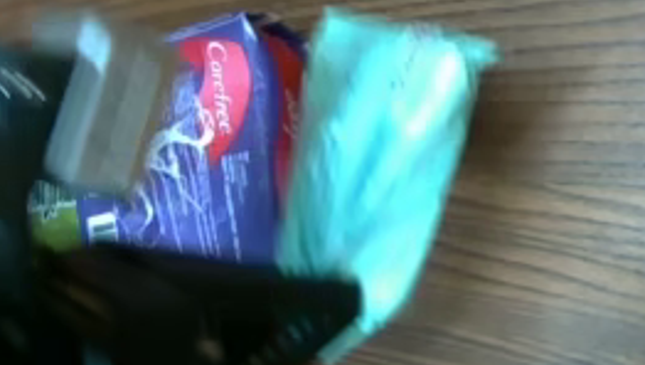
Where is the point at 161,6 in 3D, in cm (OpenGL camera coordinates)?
(-8.7, 9.7, -45.3)

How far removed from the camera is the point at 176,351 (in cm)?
19.4

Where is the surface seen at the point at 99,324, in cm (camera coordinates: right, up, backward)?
(-5.0, -3.2, -19.0)

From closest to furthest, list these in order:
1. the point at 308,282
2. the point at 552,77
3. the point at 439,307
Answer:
the point at 308,282 < the point at 552,77 < the point at 439,307

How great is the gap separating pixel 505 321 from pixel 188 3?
23.9cm

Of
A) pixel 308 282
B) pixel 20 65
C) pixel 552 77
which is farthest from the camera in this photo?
pixel 552 77

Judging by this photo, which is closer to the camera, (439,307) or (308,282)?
(308,282)

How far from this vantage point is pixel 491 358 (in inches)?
13.80

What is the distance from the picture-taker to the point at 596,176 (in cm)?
32.8

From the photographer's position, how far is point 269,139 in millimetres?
351

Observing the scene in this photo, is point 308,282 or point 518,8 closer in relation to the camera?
point 308,282

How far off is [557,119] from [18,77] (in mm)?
223

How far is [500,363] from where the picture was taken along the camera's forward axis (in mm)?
348

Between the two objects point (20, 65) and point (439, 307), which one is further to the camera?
point (439, 307)

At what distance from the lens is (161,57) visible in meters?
0.207

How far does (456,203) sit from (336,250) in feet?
0.302

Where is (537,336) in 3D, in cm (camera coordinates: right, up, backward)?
(9.5, -6.7, -34.0)

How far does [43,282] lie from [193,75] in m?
0.172

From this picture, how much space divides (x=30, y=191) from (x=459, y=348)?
21.9 cm

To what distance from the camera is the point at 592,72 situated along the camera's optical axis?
1.084 feet

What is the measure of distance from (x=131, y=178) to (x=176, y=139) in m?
0.166

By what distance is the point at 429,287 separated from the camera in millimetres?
367

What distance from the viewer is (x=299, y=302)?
0.260 m
